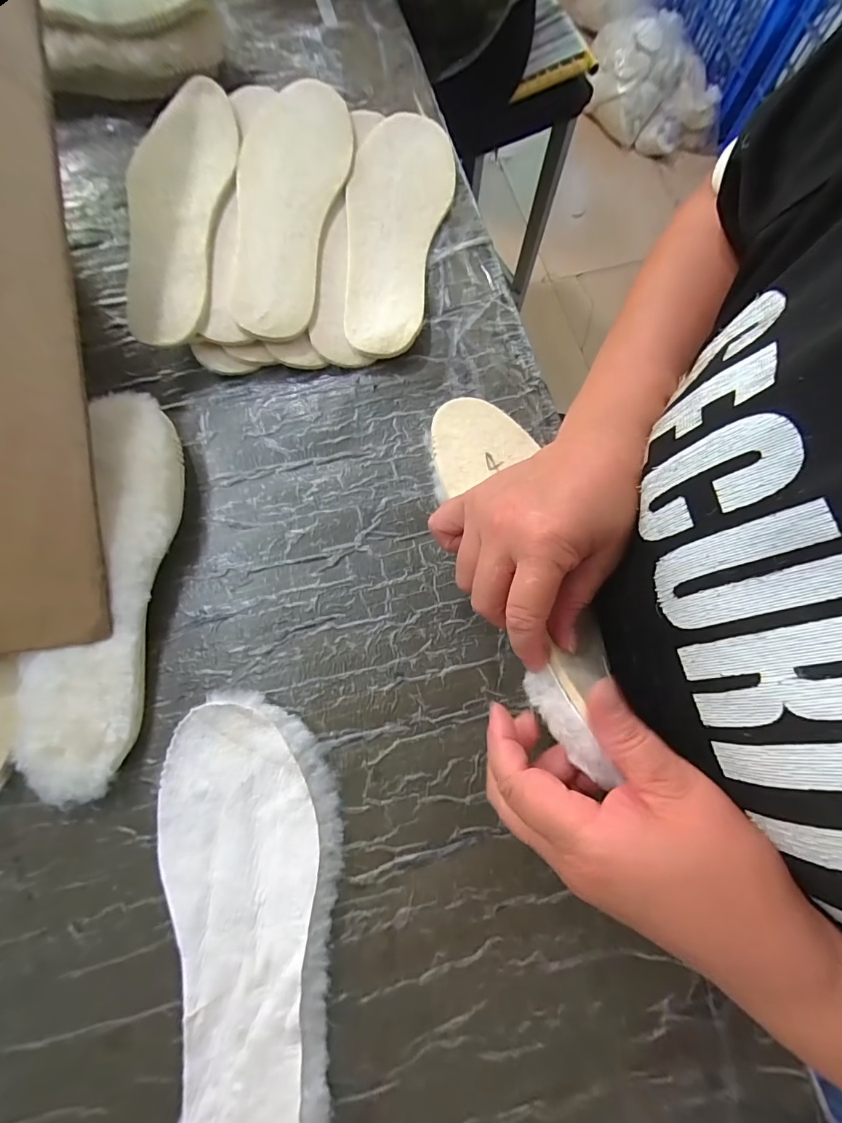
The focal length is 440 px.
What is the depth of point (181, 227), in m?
0.348
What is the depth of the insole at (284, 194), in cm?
35.5
